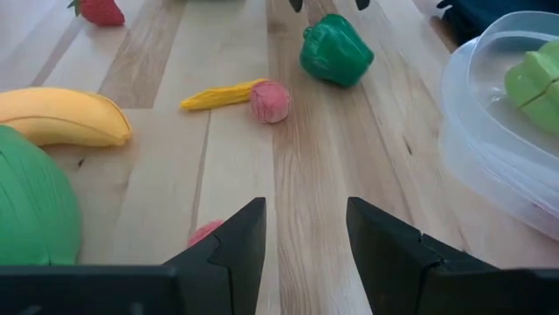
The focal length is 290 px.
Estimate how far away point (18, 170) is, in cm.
12.7
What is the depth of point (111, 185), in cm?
16.8
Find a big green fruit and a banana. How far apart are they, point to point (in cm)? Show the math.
Big green fruit: at (35, 210), depth ~ 12.0 cm
Banana: at (60, 117), depth ~ 16.3 cm
Difference in the image plane ~ 5.1 cm
Depth difference = 16.3 - 12.0 = 4.3 cm
Distance = sqrt(difference in the image plane**2 + depth difference**2) = sqrt(5.1**2 + 4.3**2) = 6.7 cm
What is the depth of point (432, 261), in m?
0.06
